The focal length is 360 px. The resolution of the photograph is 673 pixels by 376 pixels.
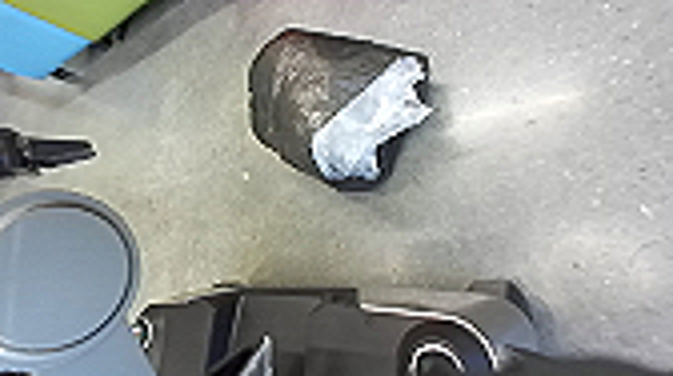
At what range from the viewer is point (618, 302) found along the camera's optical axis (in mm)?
506

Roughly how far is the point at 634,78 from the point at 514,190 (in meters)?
0.23

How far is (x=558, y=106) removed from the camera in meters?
0.59

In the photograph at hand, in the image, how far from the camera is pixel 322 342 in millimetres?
445

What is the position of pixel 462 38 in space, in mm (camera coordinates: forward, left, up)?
(700, -245, 291)

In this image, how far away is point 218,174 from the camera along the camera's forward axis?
1052mm

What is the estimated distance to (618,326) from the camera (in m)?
0.50

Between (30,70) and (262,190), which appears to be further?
(30,70)

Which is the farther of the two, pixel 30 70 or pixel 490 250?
pixel 30 70

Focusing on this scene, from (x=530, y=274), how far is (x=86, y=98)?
1.98 metres

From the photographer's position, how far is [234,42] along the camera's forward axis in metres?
1.12

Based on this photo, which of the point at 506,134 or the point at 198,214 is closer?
the point at 506,134

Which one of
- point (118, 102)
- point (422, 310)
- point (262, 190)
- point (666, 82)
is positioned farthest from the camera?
point (118, 102)

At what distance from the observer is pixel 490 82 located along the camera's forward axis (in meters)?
0.66

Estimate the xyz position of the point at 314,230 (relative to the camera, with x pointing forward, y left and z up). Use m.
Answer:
(0.820, 0.048, -0.095)

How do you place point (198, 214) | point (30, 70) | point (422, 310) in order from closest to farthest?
1. point (422, 310)
2. point (198, 214)
3. point (30, 70)

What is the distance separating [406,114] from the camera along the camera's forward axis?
0.62 meters

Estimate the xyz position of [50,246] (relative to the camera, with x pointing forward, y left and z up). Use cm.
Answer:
(26.6, 21.0, -4.3)

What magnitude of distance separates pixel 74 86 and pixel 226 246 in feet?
5.00

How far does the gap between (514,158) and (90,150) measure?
0.66 m

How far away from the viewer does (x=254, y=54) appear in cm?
105.0

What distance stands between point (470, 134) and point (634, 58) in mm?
256

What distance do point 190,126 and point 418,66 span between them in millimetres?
829
